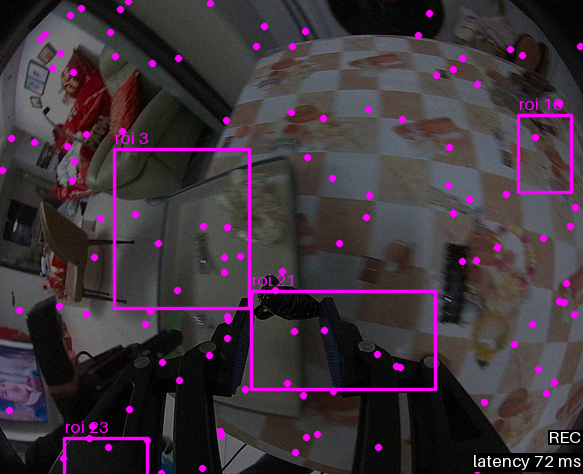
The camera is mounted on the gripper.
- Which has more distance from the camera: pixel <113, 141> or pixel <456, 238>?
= pixel <113, 141>
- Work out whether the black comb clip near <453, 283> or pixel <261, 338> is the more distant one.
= pixel <261, 338>
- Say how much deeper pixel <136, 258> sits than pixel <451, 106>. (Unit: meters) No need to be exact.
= 1.12
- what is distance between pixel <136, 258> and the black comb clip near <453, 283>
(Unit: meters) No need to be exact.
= 1.67
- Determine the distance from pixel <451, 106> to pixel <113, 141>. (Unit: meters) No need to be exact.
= 1.64
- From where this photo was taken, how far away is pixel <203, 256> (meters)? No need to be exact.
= 0.30
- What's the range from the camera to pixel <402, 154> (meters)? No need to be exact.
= 0.23
